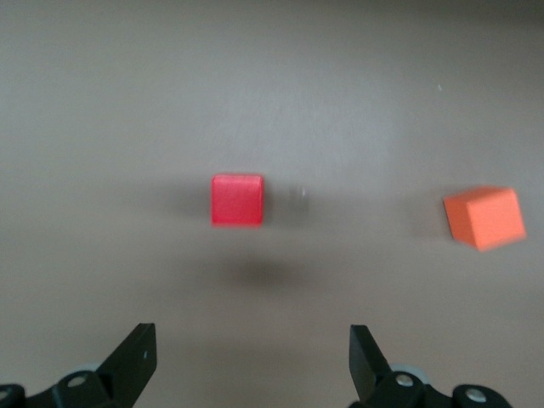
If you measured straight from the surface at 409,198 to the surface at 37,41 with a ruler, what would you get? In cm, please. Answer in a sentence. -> The vector from the surface at 409,198 to the surface at 37,41 has a length of 42.5 centimeters.
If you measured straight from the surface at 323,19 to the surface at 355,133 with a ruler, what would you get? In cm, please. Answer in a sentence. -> The vector from the surface at 323,19 to the surface at 355,133 has a length of 12.0 centimeters.
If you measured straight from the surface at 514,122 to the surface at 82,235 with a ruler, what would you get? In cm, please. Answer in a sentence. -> The vector from the surface at 514,122 to the surface at 82,235 has a length of 49.2 centimeters.
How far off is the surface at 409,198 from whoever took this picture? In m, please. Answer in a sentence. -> The estimated depth of the surface at 409,198 from the camera is 0.364 meters.
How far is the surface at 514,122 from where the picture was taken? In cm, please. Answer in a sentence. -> The z-distance from the camera to the surface at 514,122 is 35.2 centimeters.
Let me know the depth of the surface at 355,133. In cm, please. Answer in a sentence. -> From the lens, the surface at 355,133 is about 35.3 centimeters away.
